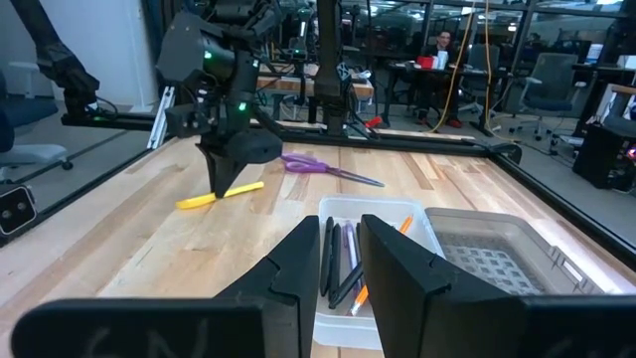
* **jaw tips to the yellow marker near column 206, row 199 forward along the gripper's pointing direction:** 13.4 in
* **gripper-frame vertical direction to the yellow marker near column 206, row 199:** down
